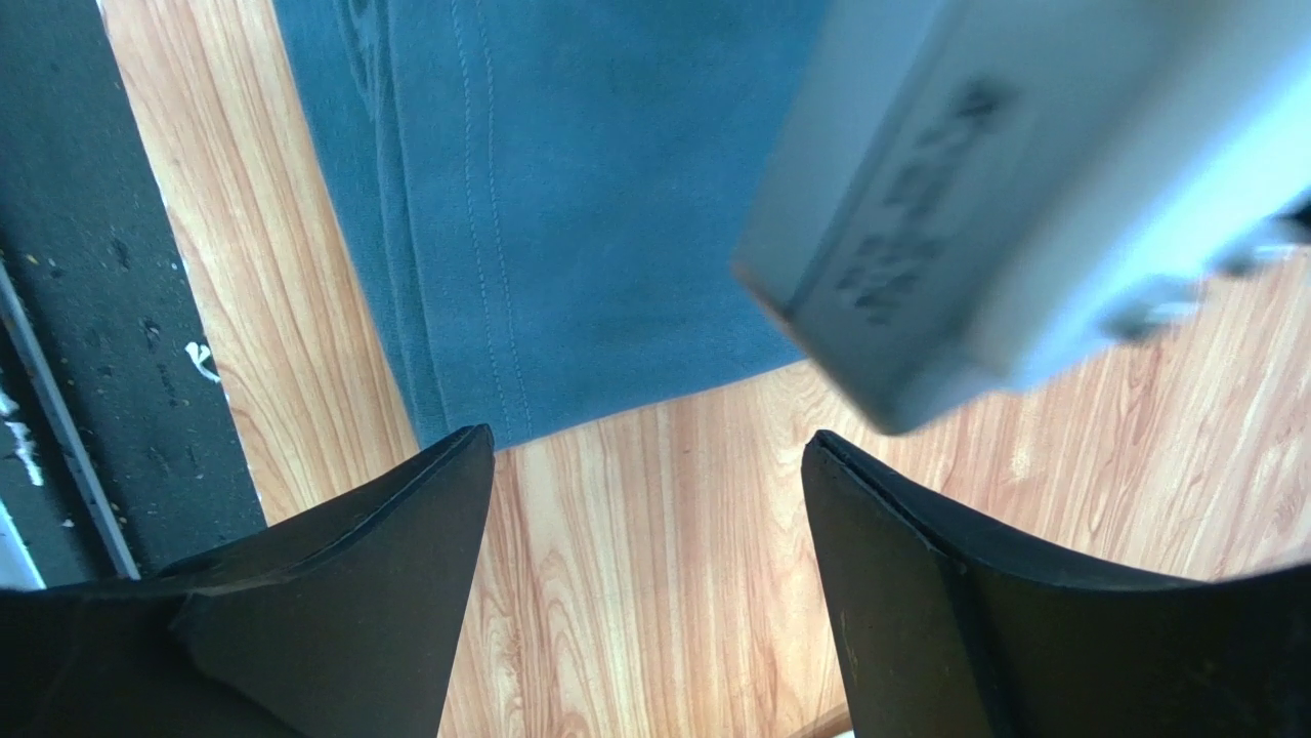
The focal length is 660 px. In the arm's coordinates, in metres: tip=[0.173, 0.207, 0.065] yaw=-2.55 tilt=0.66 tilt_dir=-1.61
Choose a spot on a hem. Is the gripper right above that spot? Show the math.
Hem: at (495, 274)
Where the gripper would land: (571, 367)
Gap right in the image ≈ -0.020 m
Gap up in the image ≈ 0.030 m
Image right, in the arm's axes = (cos(yaw), sin(yaw)) = (cos(-2.55), sin(-2.55)) = (-0.830, -0.558)
Image up, in the arm's axes = (-sin(yaw), cos(yaw)) = (0.558, -0.830)
Move = gap right × image right + gap up × image up = -0.020 × (-0.830, -0.558) + 0.030 × (0.558, -0.830) = (0.033, -0.014) m
Goal = tip + move = (0.173, 0.207) + (0.033, -0.014) = (0.206, 0.193) m
Length of the move = √(0.033² + (-0.014)²) = 0.036 m
Lined up (within 0.02 m)? 0.036 ≥ 0.02, so no
